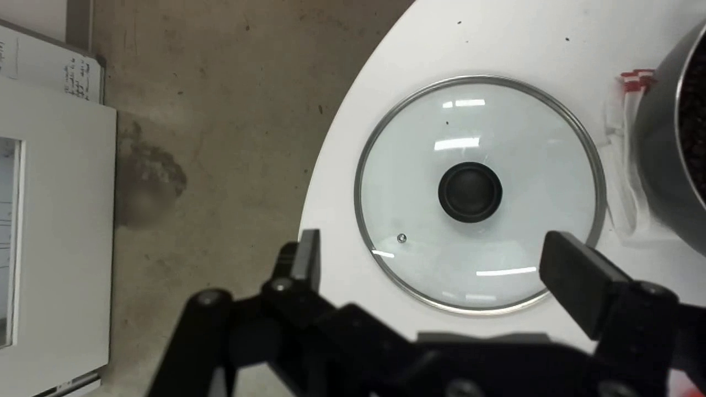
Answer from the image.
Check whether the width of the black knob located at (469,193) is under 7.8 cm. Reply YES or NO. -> YES
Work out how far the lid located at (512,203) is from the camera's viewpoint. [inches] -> The lid located at (512,203) sits about 16.5 in away.
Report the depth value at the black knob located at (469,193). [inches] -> Approximately 15.1 in.
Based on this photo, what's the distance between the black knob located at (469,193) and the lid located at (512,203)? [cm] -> Estimated: 6.6 cm.
